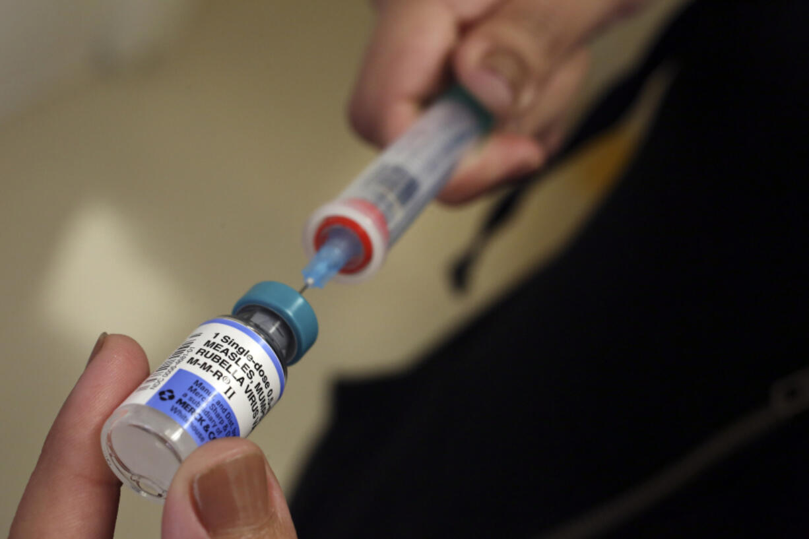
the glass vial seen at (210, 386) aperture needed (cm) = 1.6
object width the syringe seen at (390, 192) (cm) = 1.5
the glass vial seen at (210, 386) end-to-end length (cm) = 3.8
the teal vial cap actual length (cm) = 1.4
